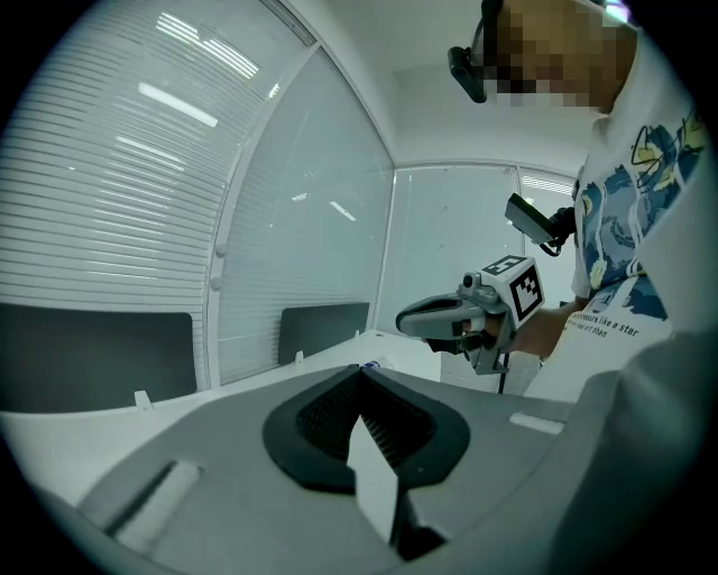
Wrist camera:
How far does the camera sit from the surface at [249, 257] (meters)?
About 0.476 meters.
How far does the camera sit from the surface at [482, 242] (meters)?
About 1.077 meters.
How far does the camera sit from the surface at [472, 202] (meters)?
About 1.110 meters.
